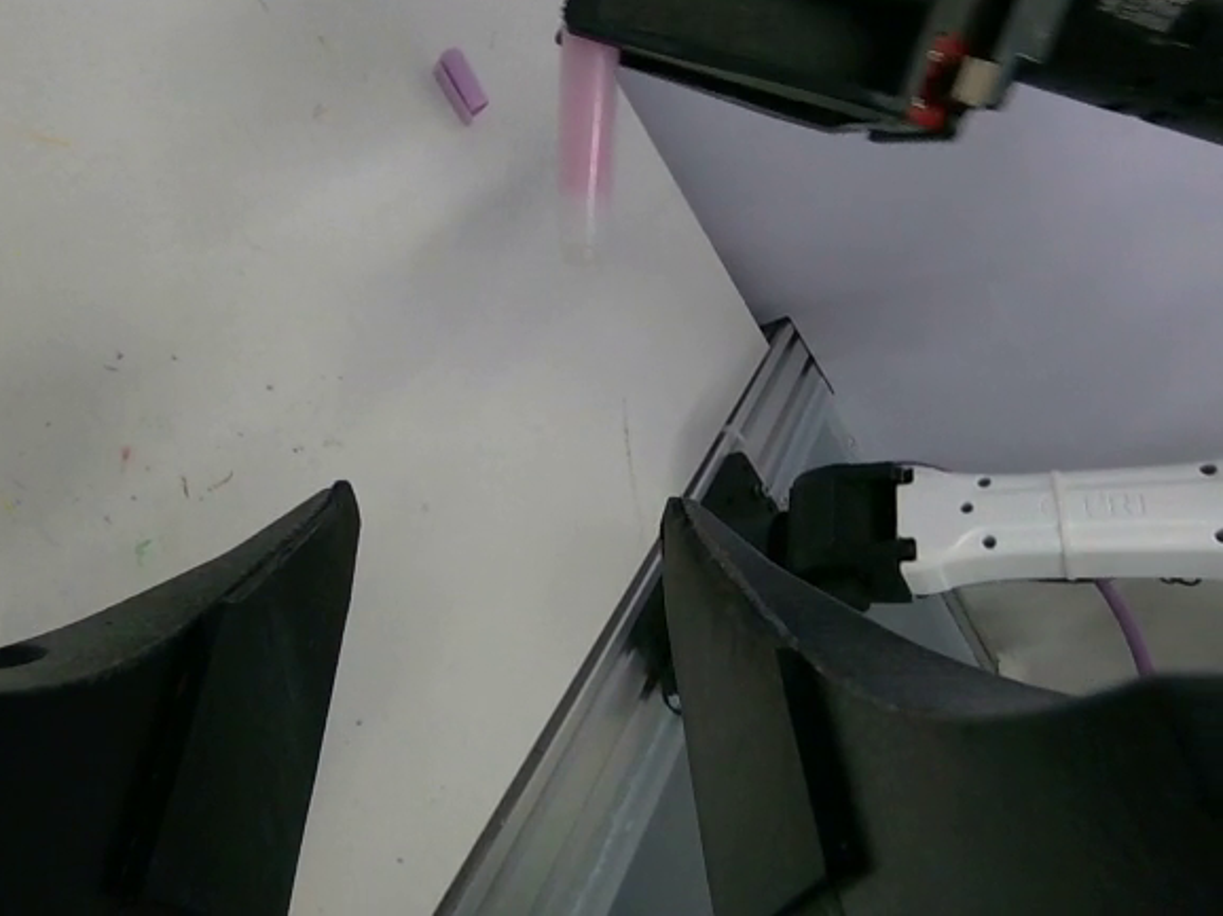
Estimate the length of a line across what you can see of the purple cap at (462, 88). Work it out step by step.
Physical span ~ 4.2 cm
Opposite edges: (442, 54), (478, 113)
Span in the image = sqrt((478 - 442)**2 + (113 - 54)**2) = 69 px
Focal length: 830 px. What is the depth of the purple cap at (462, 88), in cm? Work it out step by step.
Depth = focal length * physical span / span in the image = 830 * 4.2 / 69 = 50.5 cm
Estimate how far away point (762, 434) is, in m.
0.70
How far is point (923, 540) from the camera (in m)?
0.45
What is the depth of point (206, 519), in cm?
35.3
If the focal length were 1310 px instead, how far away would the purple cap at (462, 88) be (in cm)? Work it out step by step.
Depth = focal length * physical span / span in the image = 1310 * 4.2 / 69 = 79.7 cm
